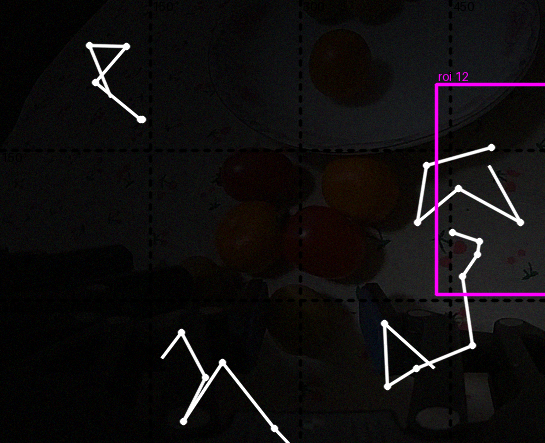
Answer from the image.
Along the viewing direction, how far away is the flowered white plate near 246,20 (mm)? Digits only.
247
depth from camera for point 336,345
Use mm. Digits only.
179
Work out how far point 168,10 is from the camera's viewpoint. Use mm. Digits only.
326
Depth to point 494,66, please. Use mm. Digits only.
179
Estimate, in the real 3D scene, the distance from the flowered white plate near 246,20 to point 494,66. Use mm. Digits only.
153
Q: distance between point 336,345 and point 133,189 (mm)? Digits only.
155
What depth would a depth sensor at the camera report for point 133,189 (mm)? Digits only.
255
